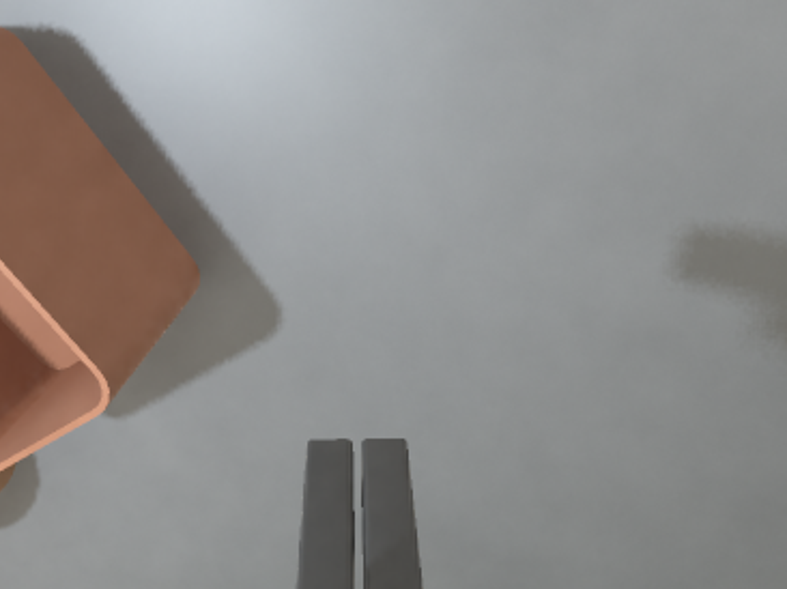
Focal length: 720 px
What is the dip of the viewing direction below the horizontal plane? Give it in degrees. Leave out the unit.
64
